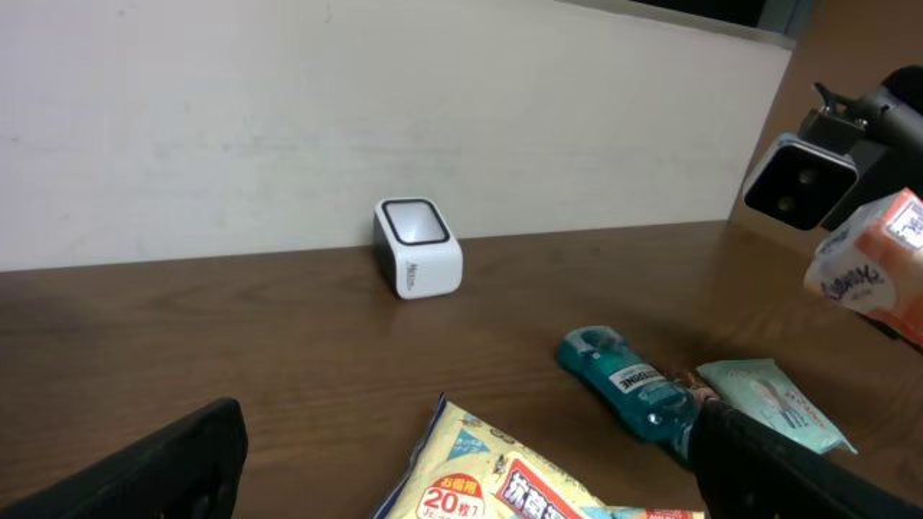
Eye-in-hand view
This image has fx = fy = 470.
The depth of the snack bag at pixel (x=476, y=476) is 29.3 cm.
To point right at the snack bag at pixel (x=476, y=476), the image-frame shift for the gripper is down.
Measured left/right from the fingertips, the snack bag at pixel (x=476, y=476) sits 0.8 cm to the right.
